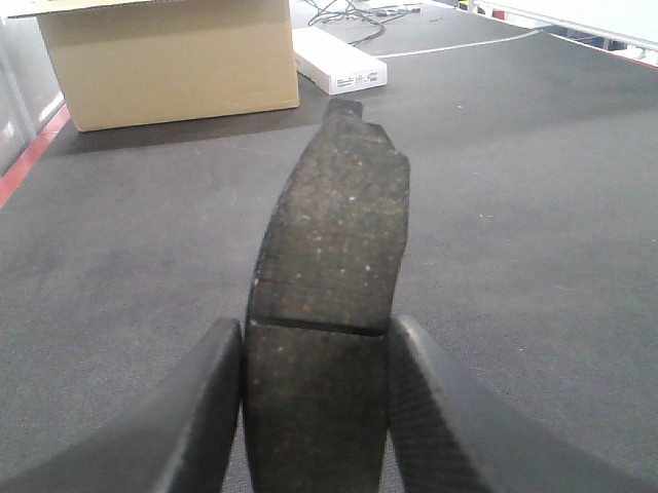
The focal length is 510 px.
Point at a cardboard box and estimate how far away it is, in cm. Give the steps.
Position in the image: (175, 55)
Opposite edges: (54, 68), (292, 41)
Span in pixels = √((292 − 54)² + (68 − 41)²) = 240 px
Physical span ≈ 43.2 cm
Depth = focal length × physical span ÷ span in pixels = 510 × 43.2 ÷ 240 = 91.8 cm
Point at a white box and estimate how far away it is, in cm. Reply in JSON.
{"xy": [339, 63], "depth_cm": 112.9}
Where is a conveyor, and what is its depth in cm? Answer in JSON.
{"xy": [535, 204], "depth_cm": 62.5}
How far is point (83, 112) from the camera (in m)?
0.968
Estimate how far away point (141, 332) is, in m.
0.484
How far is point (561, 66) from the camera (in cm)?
113.0
